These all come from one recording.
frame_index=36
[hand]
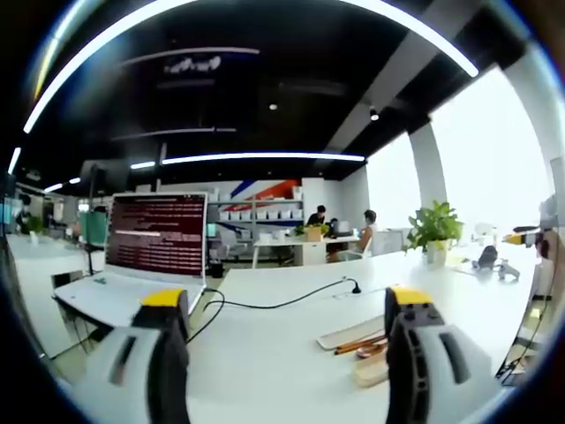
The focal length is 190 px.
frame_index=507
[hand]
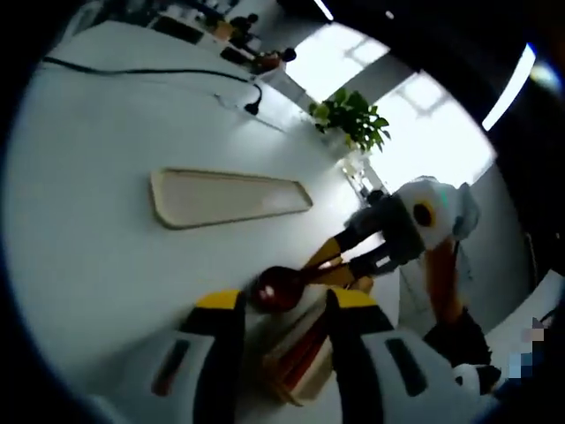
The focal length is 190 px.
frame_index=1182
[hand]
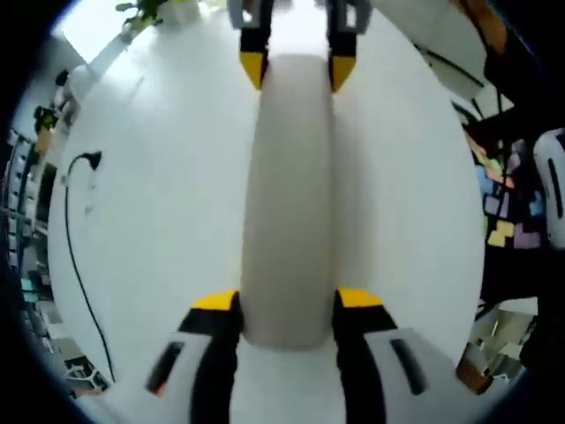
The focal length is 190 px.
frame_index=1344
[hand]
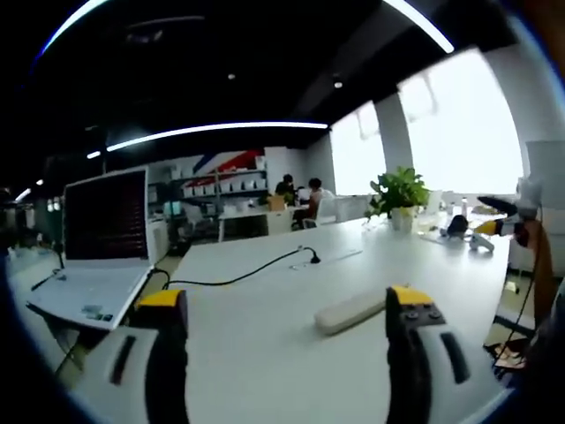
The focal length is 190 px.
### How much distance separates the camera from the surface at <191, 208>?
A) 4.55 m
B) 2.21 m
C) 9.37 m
A

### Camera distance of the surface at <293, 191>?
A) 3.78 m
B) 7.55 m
A

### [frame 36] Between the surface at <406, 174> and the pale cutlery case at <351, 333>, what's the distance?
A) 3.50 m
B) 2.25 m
A

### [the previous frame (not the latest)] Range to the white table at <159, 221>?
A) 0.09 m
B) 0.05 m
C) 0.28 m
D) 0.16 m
D

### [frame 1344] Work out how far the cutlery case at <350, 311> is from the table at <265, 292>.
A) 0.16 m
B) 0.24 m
B

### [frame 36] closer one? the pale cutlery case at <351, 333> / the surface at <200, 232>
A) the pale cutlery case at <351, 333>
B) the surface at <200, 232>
A

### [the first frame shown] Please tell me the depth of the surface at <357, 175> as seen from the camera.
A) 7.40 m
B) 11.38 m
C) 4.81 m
C

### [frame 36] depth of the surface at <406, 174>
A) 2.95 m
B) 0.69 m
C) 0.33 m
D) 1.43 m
A

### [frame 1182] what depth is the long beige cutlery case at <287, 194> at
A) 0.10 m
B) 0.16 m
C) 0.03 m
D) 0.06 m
A

